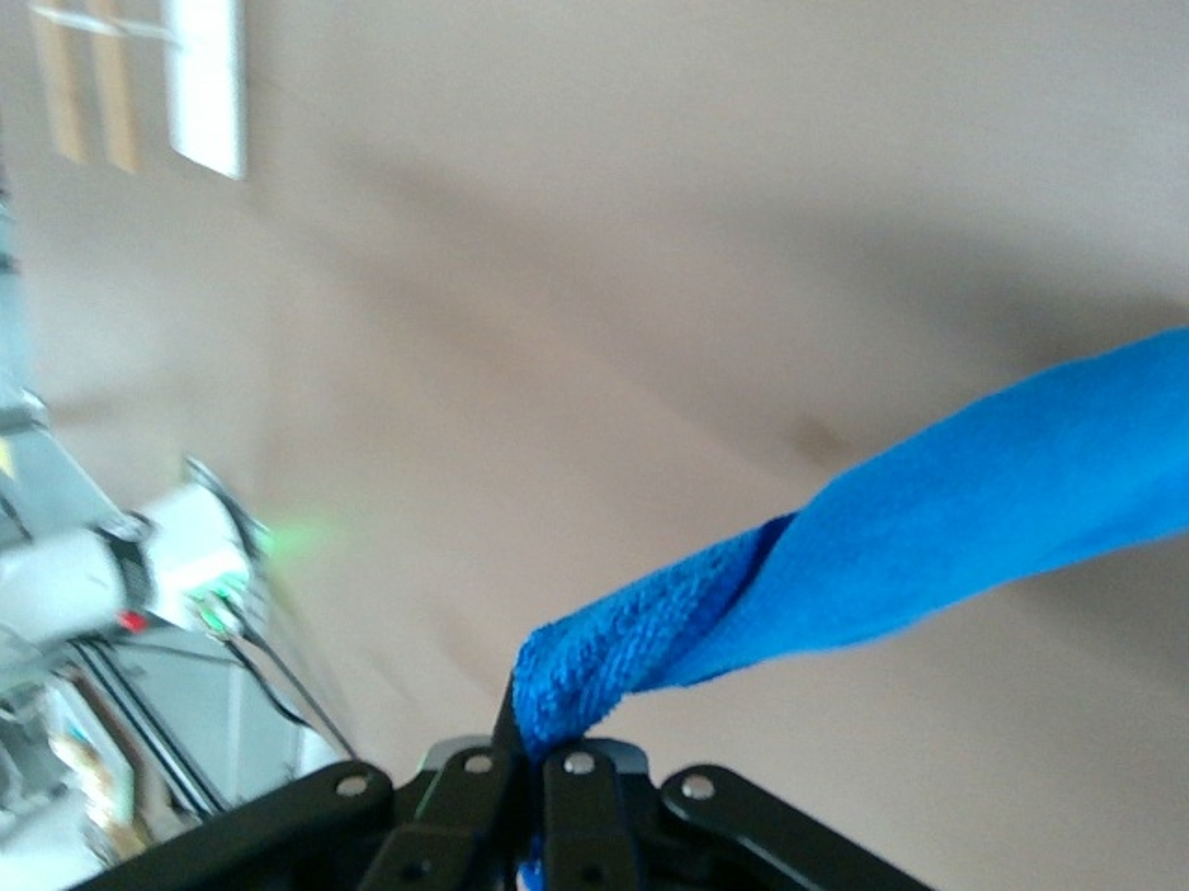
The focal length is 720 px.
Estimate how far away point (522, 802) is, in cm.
12.5
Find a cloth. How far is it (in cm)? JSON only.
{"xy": [1063, 468], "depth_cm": 16.5}
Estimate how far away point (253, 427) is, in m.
0.874
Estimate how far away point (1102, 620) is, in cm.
37.8
